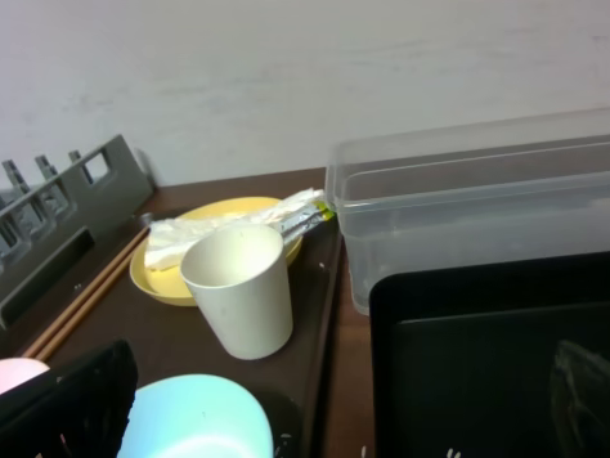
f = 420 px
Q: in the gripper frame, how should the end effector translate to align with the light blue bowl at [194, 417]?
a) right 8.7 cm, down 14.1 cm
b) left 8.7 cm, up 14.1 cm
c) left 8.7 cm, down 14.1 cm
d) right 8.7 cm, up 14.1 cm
c

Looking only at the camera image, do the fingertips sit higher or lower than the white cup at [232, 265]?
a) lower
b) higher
a

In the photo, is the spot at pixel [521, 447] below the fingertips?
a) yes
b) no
a

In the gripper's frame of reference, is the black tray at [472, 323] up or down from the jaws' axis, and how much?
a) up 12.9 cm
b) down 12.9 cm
b

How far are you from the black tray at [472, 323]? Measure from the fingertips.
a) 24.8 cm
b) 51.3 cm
a

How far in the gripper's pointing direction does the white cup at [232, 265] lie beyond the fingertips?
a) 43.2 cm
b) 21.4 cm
b

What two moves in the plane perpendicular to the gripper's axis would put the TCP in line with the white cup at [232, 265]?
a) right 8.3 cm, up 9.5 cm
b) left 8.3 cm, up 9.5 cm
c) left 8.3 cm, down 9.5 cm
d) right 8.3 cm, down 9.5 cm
c

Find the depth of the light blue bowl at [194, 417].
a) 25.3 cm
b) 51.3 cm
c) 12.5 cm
a

